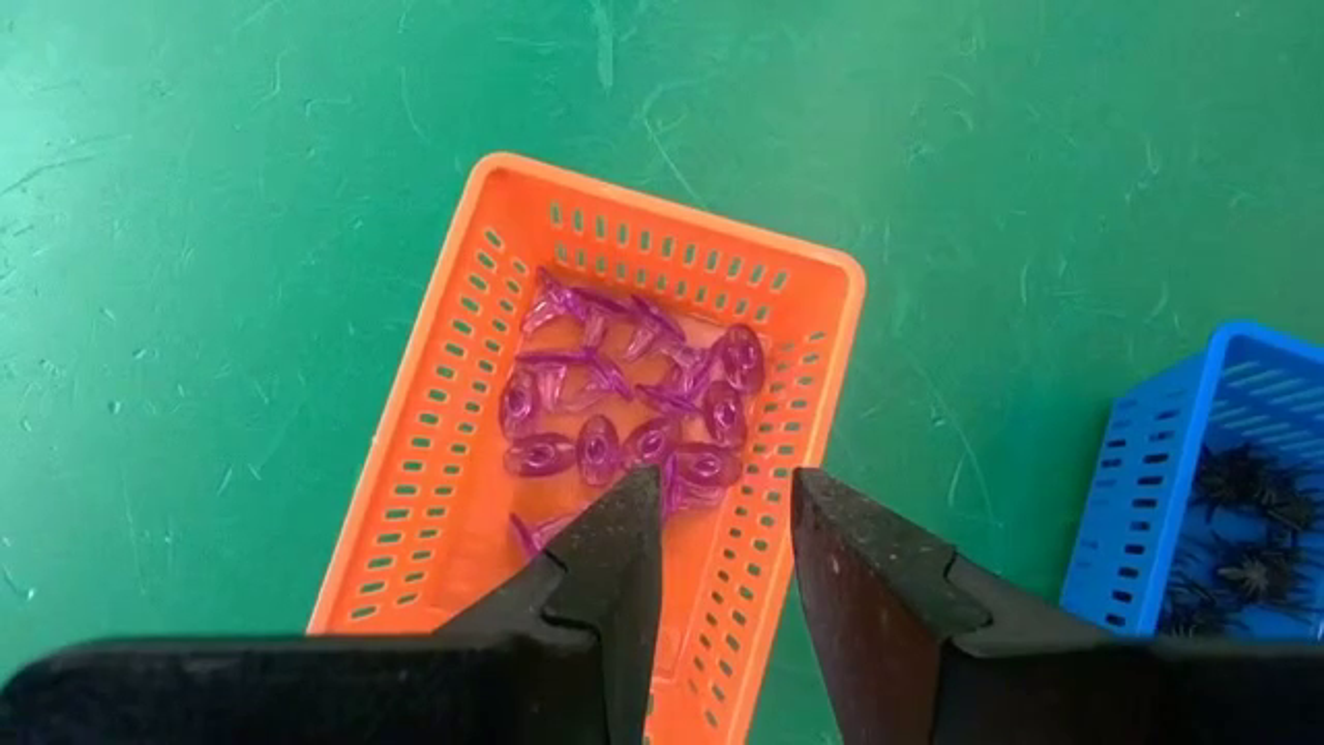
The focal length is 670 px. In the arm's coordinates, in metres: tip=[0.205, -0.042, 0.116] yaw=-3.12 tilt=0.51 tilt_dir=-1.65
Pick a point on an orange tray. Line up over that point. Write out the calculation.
Orange tray: pixel (425, 549)
Where the gripper would land: (678, 491)
Gap right in the picture ≈ -0.080 m
Gap up in the picture ≈ -0.018 m
Picture right, in the arm's axes = (cos(yaw), sin(yaw)) = (cos(-3.12), sin(-3.12)) = (-1.000, -0.022)
Picture up, in the arm's axes = (-sin(yaw), cos(yaw)) = (0.022, -1.000)
Move = gap right × picture right + gap up × picture up = -0.080 × (-1.000, -0.022) + (-0.018) × (0.022, -1.000) = (0.080, 0.020) m
Goal = tip + move = (0.205, -0.042) + (0.080, 0.020) = (0.285, -0.022) m
Length of the move = √(0.080² + 0.020²) = 0.082 m
Lined up to begin with (within 0.02 m)? 0.082 ≥ 0.02, so no
